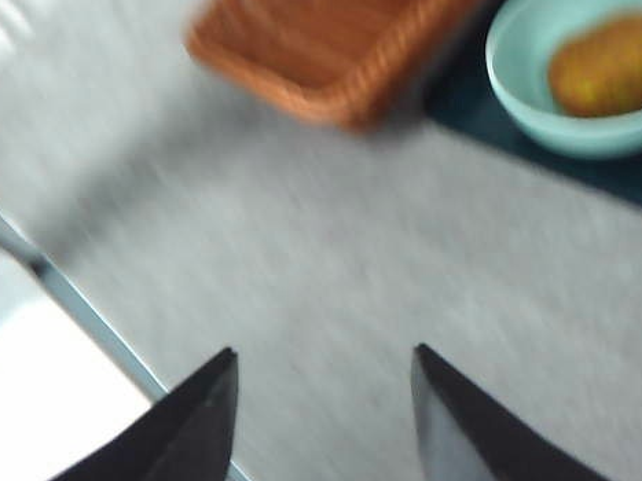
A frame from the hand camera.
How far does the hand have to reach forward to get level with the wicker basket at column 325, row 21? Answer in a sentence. The forward offset of the wicker basket at column 325, row 21 from the gripper's fingertips along the tool axis is 43.4 centimeters.
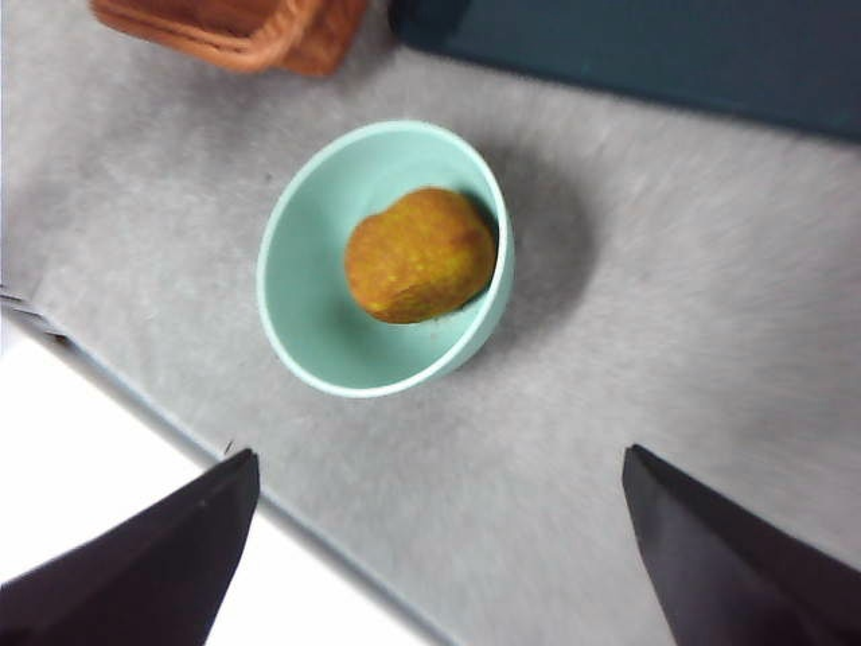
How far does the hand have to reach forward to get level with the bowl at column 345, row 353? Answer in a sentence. The forward offset of the bowl at column 345, row 353 from the gripper's fingertips along the tool axis is 15.2 centimeters.
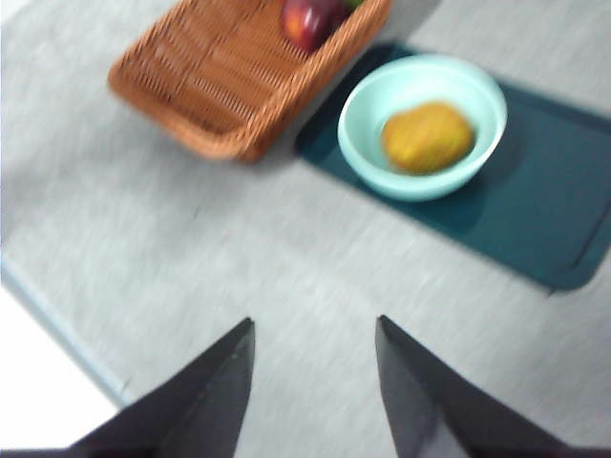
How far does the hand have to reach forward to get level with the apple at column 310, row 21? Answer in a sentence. The forward offset of the apple at column 310, row 21 from the gripper's fingertips along the tool axis is 33.5 centimeters.
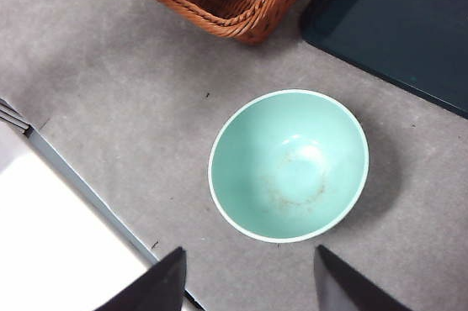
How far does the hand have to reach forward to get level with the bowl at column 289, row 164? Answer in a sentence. The forward offset of the bowl at column 289, row 164 from the gripper's fingertips along the tool axis is 20.5 centimeters.
